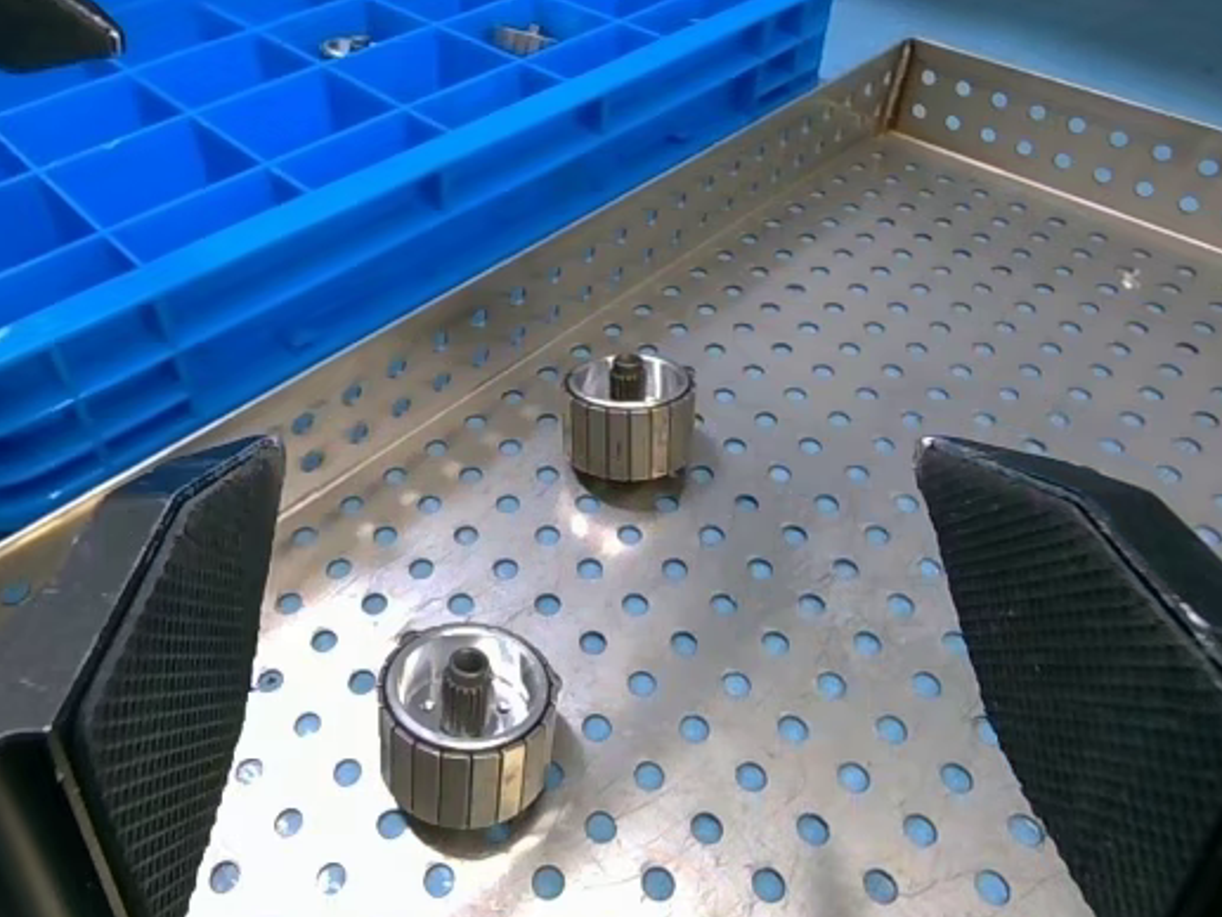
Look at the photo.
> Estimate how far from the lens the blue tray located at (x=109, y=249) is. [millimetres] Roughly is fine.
Roughly 275mm.
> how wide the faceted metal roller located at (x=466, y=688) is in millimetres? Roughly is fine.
I'd estimate 32mm.
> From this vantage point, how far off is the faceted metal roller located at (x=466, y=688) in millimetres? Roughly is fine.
I'd estimate 174mm.
